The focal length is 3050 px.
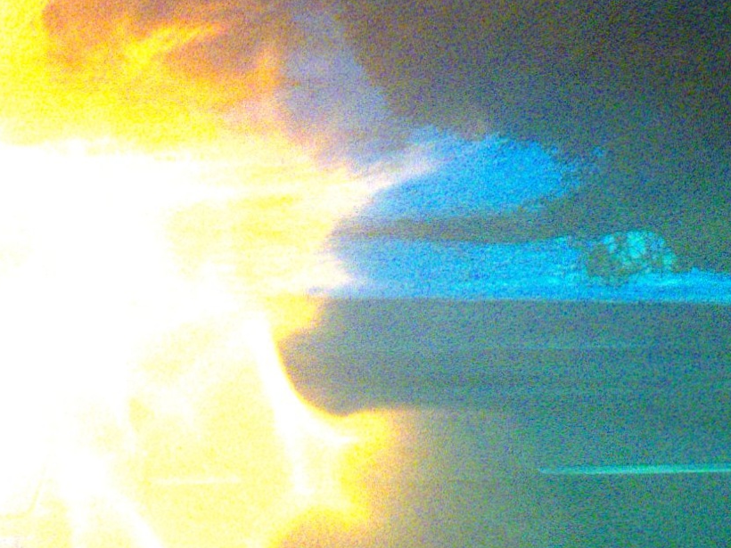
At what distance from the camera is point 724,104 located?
153 ft

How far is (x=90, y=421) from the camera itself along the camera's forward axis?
798 cm

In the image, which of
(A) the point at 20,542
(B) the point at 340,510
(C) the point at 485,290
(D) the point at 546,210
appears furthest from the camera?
(D) the point at 546,210

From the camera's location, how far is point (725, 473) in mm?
13758

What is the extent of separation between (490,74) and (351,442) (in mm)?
31359

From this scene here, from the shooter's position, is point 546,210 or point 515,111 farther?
point 546,210

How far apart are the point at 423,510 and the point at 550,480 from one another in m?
1.35

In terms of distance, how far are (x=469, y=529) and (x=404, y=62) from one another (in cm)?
3492

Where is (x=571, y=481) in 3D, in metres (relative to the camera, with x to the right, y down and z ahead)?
(0.92, 0.92, 13.68)

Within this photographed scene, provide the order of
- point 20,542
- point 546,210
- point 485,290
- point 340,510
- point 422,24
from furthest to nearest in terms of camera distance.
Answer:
point 546,210, point 422,24, point 485,290, point 340,510, point 20,542

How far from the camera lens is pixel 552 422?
15.7m

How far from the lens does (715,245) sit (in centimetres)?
3275

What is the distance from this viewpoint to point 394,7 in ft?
158

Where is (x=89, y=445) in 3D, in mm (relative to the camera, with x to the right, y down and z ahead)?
(-718, 443, 7948)

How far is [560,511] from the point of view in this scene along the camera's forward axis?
12413 mm

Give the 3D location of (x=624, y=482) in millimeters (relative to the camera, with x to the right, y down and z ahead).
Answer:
(1148, 921, 13628)

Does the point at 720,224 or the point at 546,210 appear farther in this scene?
the point at 546,210

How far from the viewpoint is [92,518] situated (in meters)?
7.92

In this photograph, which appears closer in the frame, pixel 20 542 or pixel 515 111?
pixel 20 542

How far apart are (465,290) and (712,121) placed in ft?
50.7

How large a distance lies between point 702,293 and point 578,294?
1912mm

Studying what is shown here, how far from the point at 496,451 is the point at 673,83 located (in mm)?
32056

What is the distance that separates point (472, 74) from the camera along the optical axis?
152 ft
